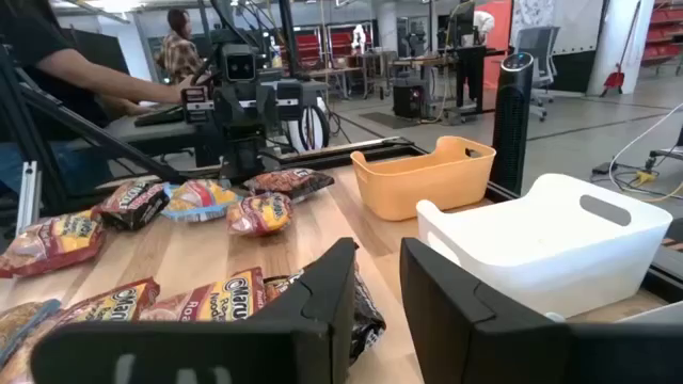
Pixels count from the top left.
> fingertips to the white bin at column 562, row 259, forward component along the tool axis only? Tell me briefly.
That'd be 146 mm.
> In this picture, the white bin at column 562, row 259 is left of the gripper or right? Tell me briefly.
Should be right.
> In the tool frame, what's the up-or-down component of the offset to the white bin at column 562, row 259 from the tool axis? Tell me briefly.
92 mm down relative to the gripper axis.
